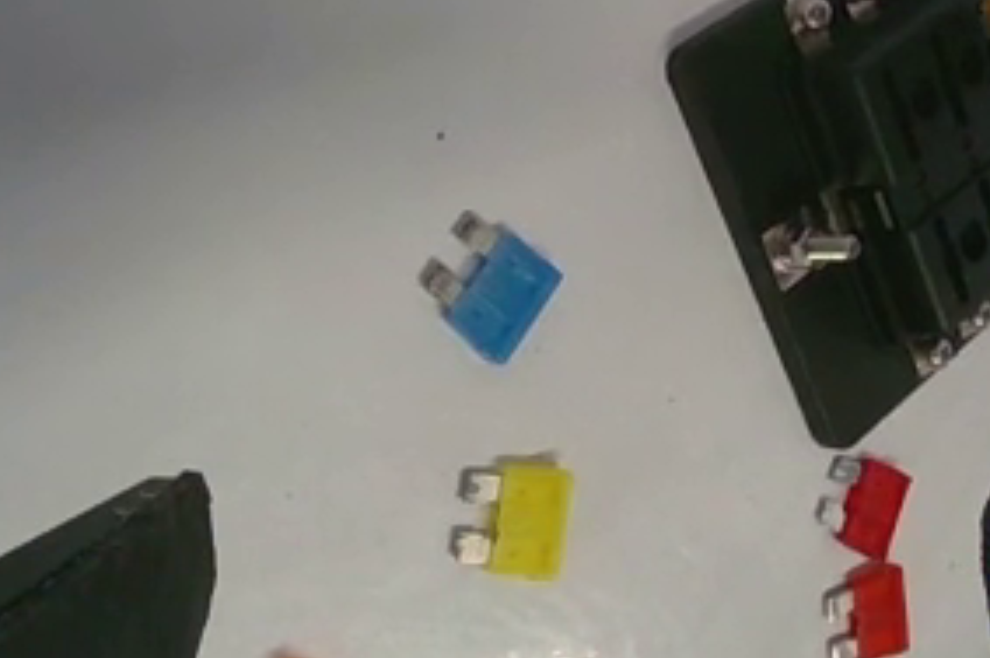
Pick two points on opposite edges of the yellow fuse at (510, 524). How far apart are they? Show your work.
Physical size ≈ 1.9 cm
Opposite edges: (504, 575), (519, 461)
Size in the image = √((519 − 504)² + (575 − 461)²) = 115 px
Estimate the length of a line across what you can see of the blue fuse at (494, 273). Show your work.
Physical size ≈ 1.9 cm
Opposite edges: (456, 331), (518, 238)
Size in the image = √((518 − 456)² + (331 − 238)²) = 112 px
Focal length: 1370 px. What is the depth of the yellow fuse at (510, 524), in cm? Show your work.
Depth = focal length × physical size / size in the image = 1370 × 1.9 / 115 = 22.6 cm
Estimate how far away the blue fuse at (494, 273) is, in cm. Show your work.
Depth = focal length × physical size / size in the image = 1370 × 1.9 / 112 = 23.2 cm
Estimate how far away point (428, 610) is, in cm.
22.2
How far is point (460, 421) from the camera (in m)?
0.22
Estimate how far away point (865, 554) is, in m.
0.28
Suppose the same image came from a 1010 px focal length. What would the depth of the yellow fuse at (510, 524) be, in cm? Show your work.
Depth = focal length × physical size / size in the image = 1010 × 1.9 / 115 = 16.7 cm
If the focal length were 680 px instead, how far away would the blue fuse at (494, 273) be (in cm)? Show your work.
Depth = focal length × physical size / size in the image = 680 × 1.9 / 112 = 11.5 cm
